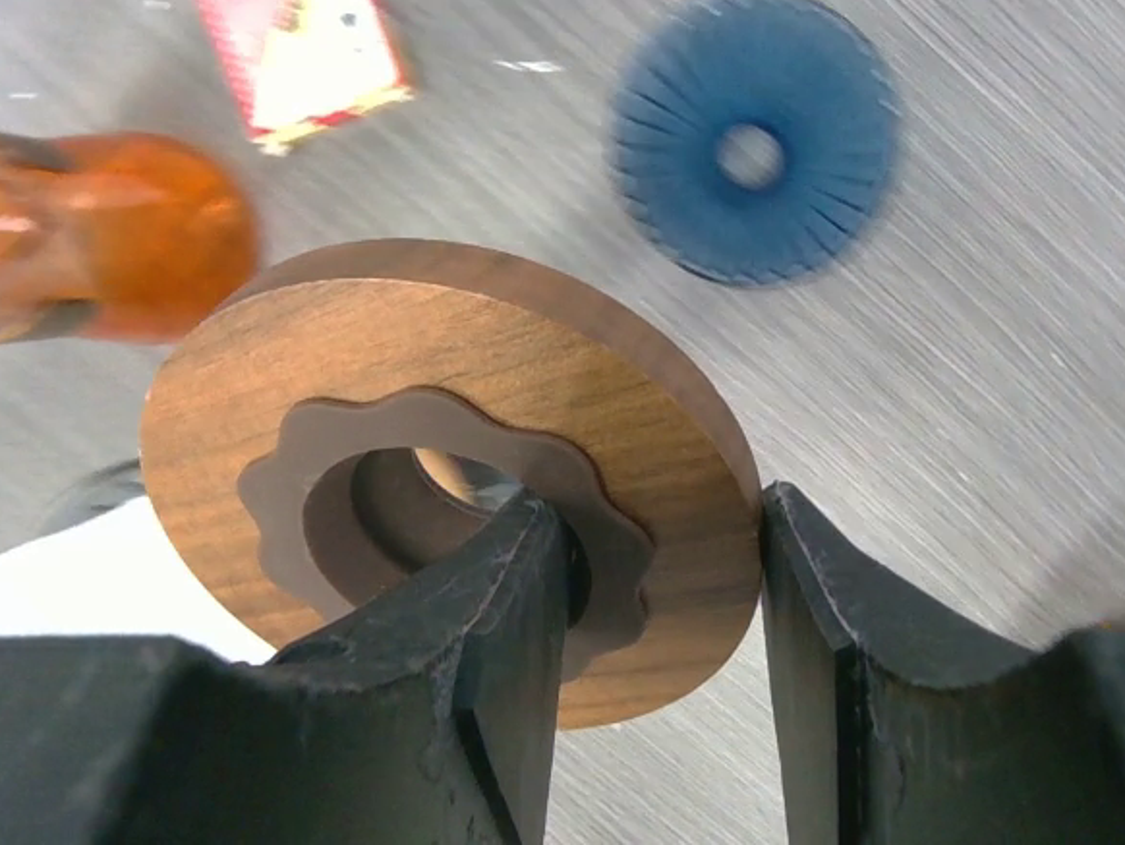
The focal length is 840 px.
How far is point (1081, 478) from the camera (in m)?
0.369
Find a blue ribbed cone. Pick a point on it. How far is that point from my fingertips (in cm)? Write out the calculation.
Where the fingertips would meet: pixel (666, 493), depth: about 14.9 cm
Blue ribbed cone: pixel (758, 62), depth: about 28.8 cm
Ahead = object depth - fingertip depth = 28.8 - 14.9 = 13.9 cm
Right of the fingertips: about 2.9 cm
Down from the fingertips: about -13.1 cm
Distance = sqrt(ahead^2 + right^2 + down^2) = sqrt(13.9^2 + 2.9^2 + (-13.1)^2) = 19.3 cm
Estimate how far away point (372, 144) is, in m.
0.355
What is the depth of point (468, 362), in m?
0.114
